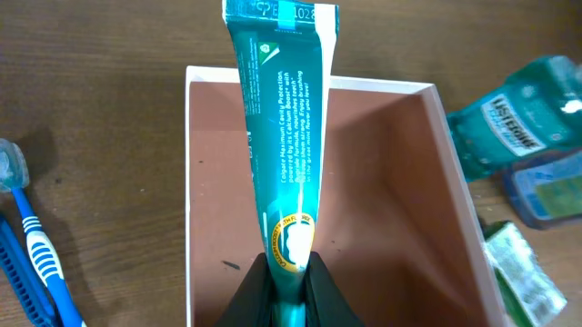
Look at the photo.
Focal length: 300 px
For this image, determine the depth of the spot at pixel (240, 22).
3.3 in.
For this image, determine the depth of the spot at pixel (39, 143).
8.9 in.
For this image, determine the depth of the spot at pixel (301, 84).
3.3 in.
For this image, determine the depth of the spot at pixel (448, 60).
16.0 in.
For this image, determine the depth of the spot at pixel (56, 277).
7.6 in.
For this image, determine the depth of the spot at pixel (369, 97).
9.7 in.
